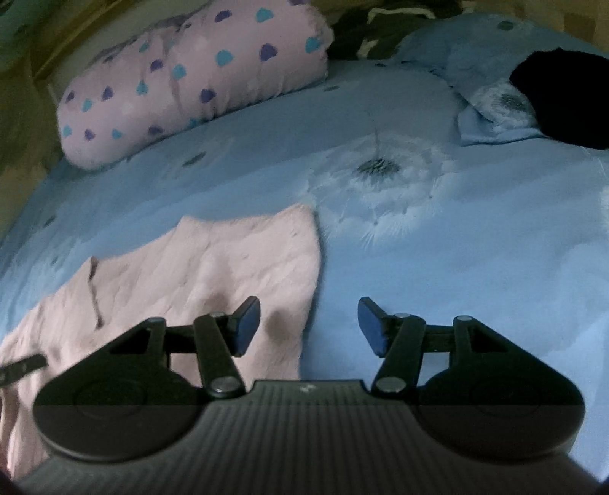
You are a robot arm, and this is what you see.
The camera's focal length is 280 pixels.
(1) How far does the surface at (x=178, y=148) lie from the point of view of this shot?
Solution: 609 millimeters
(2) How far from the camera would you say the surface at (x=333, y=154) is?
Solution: 344 millimeters
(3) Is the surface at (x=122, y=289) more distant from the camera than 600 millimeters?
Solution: no
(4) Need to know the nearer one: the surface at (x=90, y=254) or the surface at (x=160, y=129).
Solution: the surface at (x=90, y=254)
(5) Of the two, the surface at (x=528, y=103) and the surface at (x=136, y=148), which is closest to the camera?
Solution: the surface at (x=528, y=103)
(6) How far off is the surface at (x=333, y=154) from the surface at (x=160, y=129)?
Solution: 584 millimeters
